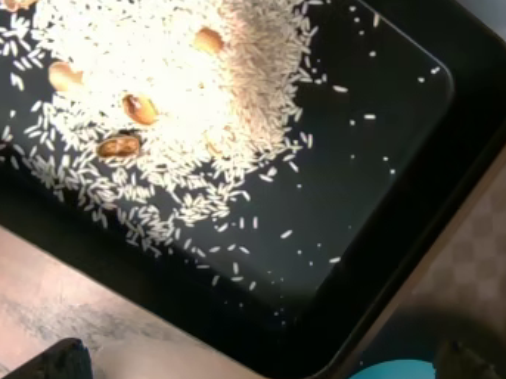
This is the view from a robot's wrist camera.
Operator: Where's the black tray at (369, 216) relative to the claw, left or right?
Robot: right
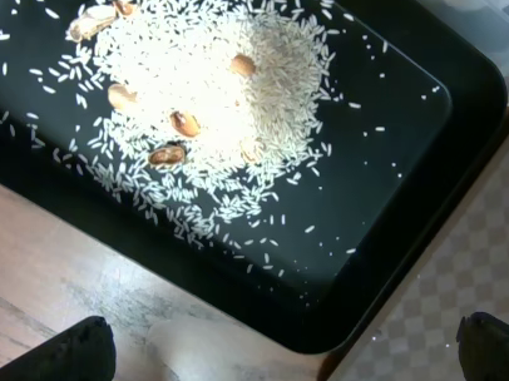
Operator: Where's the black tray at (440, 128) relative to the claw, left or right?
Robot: right
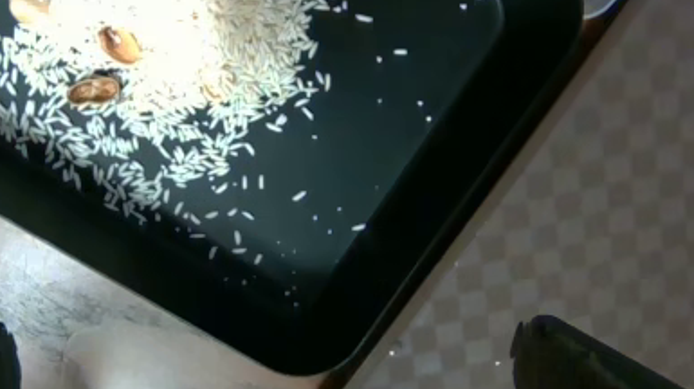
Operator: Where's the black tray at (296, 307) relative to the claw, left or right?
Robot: right
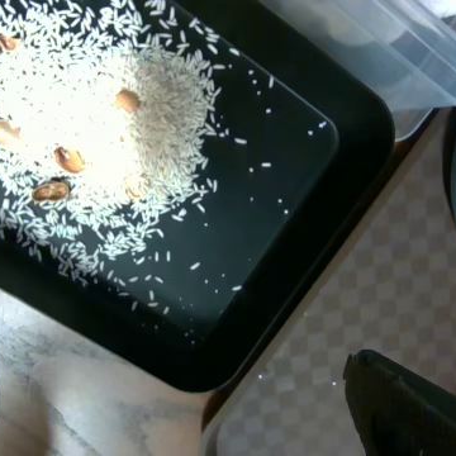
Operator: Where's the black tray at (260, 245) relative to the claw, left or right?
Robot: right
